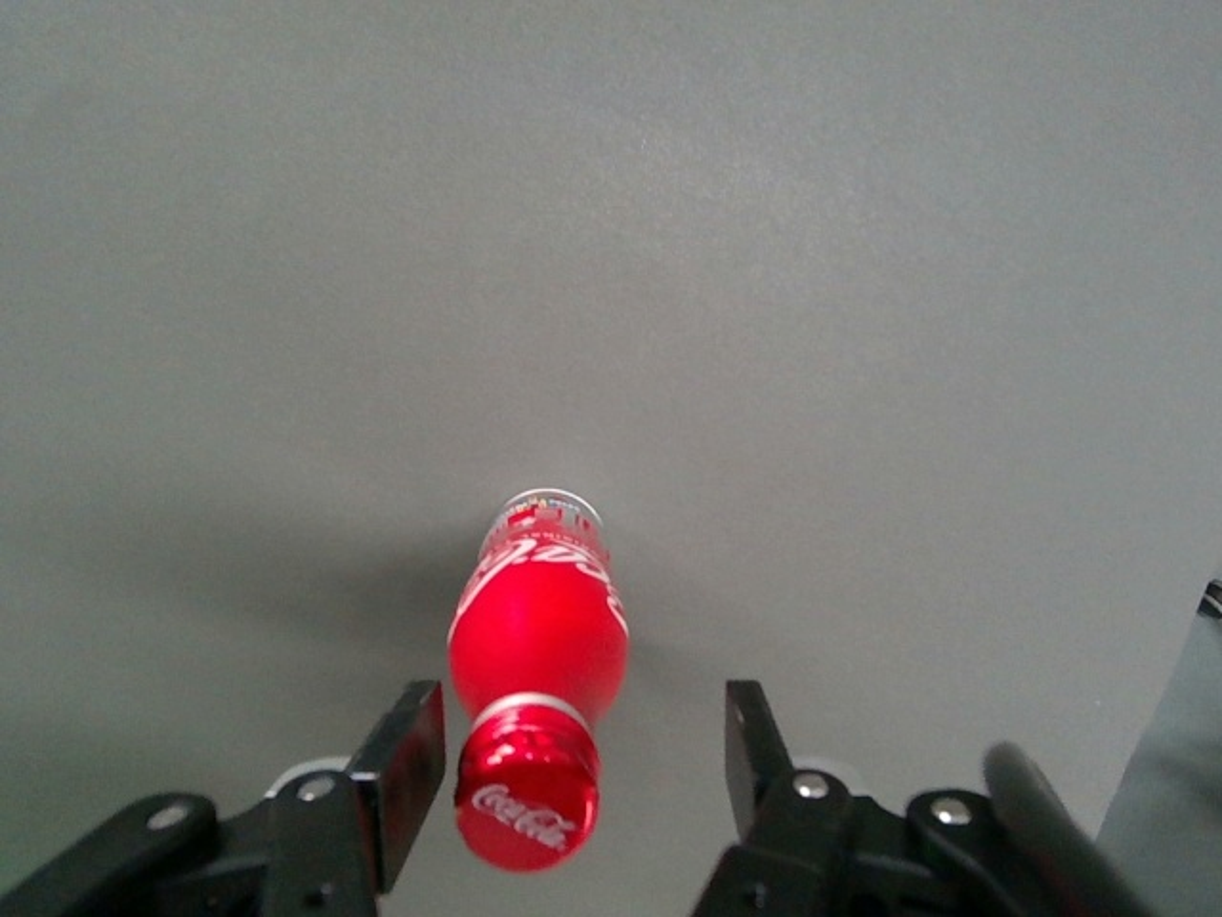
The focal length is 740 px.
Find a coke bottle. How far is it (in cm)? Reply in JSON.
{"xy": [537, 631], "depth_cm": 17.3}
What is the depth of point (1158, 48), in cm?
30.8
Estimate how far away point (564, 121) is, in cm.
28.8
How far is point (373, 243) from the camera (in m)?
0.287
